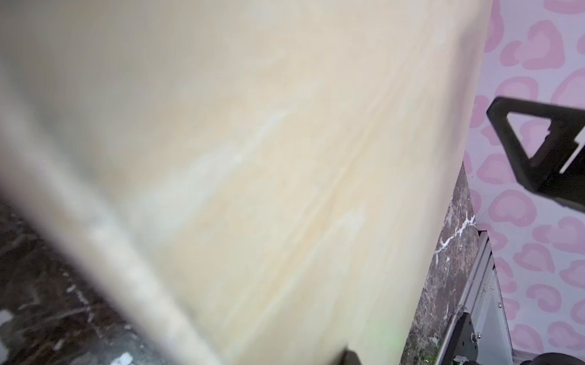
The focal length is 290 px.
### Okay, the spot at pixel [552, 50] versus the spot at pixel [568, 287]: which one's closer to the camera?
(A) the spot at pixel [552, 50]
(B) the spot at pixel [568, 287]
A

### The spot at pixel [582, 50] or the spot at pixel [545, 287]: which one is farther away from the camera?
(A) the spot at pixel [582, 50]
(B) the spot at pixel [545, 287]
B

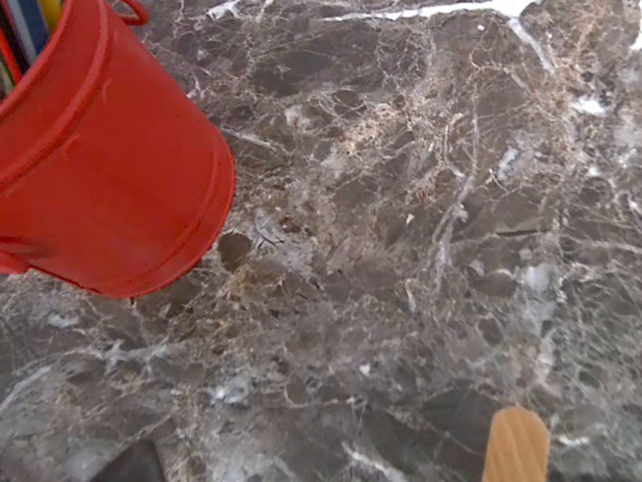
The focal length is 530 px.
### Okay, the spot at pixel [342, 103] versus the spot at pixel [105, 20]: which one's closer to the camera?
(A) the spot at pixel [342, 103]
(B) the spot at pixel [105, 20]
B

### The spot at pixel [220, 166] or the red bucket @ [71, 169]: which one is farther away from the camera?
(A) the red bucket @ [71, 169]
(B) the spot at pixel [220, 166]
B

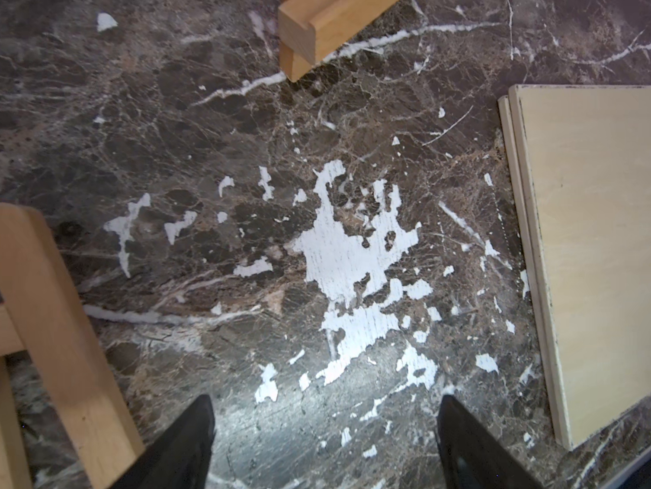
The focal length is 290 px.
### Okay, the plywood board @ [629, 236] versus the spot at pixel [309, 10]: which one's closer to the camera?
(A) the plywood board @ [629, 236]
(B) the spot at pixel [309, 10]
B

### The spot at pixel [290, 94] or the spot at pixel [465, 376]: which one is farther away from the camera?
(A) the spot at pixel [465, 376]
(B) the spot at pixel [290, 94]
A

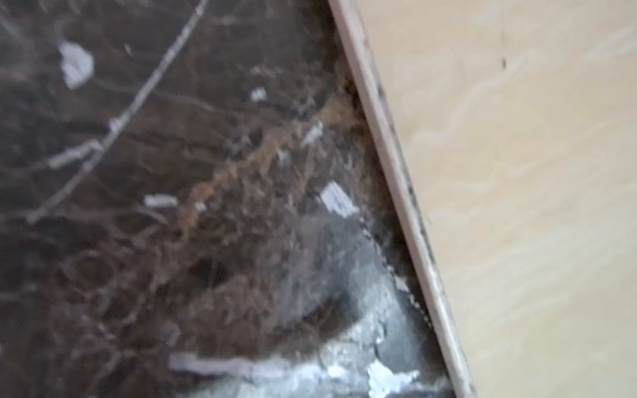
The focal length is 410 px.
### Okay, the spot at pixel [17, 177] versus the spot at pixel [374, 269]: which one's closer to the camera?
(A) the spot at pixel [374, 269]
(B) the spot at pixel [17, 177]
B

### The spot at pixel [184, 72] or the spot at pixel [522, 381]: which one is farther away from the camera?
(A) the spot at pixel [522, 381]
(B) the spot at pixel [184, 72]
A

